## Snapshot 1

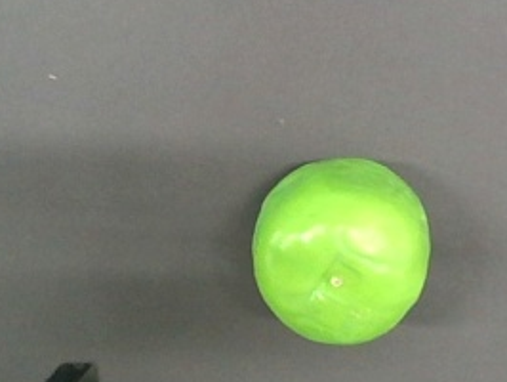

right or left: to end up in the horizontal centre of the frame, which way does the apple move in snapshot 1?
left
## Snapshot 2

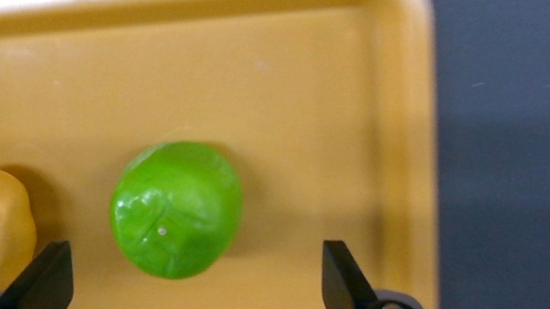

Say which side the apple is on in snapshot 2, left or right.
left
